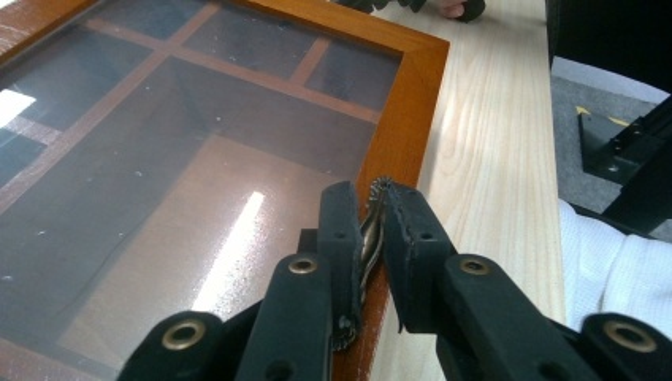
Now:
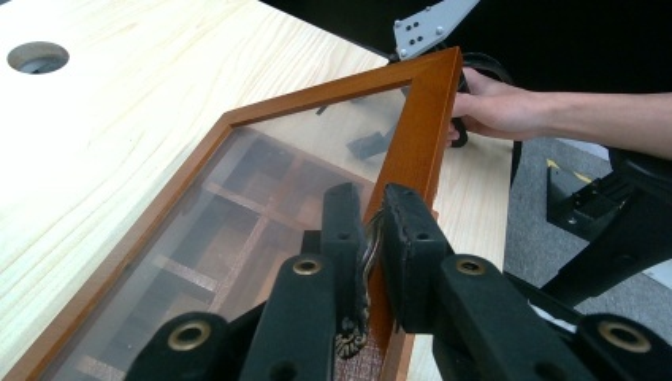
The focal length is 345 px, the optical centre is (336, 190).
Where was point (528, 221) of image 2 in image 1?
[563, 172]
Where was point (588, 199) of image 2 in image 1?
[630, 142]
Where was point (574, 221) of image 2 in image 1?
[616, 168]
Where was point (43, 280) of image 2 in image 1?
out of view
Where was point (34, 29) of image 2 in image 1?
out of view
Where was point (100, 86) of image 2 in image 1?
out of view
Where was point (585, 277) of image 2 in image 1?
[662, 187]
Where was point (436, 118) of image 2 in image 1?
moved
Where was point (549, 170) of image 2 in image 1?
[579, 118]
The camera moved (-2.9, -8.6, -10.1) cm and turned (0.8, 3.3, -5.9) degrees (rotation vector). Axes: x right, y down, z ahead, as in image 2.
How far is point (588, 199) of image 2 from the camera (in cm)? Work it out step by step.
Same point in image 1: (630, 142)
Lens distortion: small
Corrected for the turn = (630, 142) rotated by (-0.8, -3.3, 5.9) degrees = (600, 177)
Disparity in y = 177 − 199 = -22 px
Pixels from centre = 177 − 190 = -13 px
Depth = (focal length × move down − pixels from centre × move ahead) ÷ disparity = (345 × (-8.6) − (-13) × (-10.1)) ÷ (-22) = (-2967 − 131.3) ÷ (-22) = -3098.3 ÷ (-22) = 140.8 cm
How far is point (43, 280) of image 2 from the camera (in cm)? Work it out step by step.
Same point in image 1: out of view, so can't triangulate
Estimated depth ≈ 24.5 cm
